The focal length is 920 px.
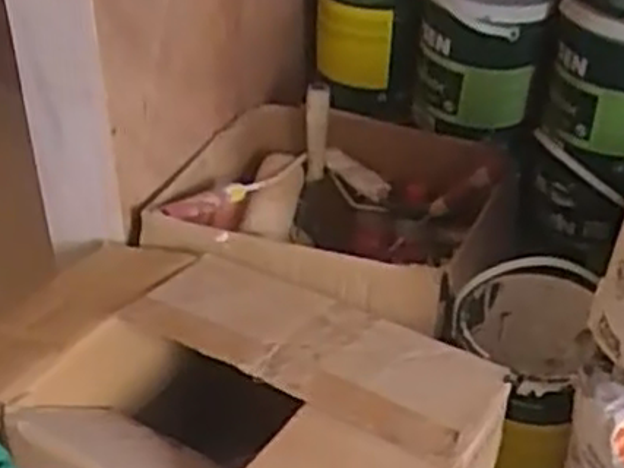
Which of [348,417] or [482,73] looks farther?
[482,73]

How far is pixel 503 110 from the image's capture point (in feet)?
3.762

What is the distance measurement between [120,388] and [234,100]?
36.3 cm

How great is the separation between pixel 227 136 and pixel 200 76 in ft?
0.320

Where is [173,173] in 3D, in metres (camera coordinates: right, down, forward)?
(-0.160, -0.070, 1.089)

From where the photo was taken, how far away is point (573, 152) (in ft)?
3.599

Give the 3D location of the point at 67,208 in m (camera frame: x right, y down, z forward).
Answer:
(-0.283, -0.029, 1.098)

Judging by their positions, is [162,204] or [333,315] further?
[162,204]

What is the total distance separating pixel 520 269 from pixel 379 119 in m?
0.356

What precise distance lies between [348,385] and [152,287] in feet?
0.752

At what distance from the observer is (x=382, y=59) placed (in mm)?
1221

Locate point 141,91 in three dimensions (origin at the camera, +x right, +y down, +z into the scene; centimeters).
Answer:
(-19.5, -16.3, 107.9)

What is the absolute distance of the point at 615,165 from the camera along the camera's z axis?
3.581 ft

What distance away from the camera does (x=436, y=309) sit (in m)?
0.949

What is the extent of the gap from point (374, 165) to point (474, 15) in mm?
246

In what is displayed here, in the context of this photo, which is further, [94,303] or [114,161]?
[114,161]

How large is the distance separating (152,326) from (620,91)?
57.5 centimetres

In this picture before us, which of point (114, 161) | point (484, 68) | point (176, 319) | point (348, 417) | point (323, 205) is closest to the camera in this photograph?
point (348, 417)

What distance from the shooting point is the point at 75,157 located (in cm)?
103.1

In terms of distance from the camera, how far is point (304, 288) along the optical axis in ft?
2.966

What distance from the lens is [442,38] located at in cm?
111.2

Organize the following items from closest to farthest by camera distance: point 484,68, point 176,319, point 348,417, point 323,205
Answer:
1. point 348,417
2. point 176,319
3. point 484,68
4. point 323,205

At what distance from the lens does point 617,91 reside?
103.1cm
